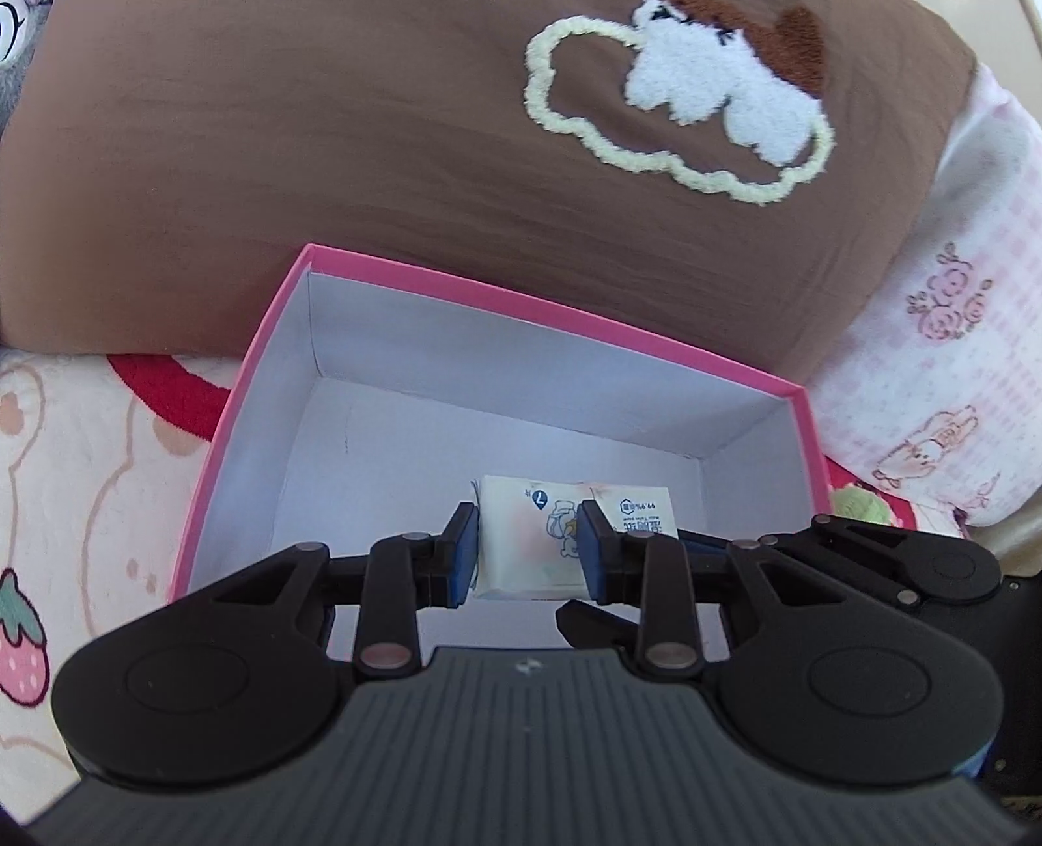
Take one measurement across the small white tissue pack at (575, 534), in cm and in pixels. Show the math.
True size: about 3.9 cm
Opposite edges: (572, 598), (578, 483)
Apparent size = sqrt((578 - 572)^2 + (598 - 483)^2) = 115 px
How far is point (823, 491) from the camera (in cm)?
22.6
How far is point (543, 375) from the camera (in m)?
0.264
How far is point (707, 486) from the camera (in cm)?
32.8
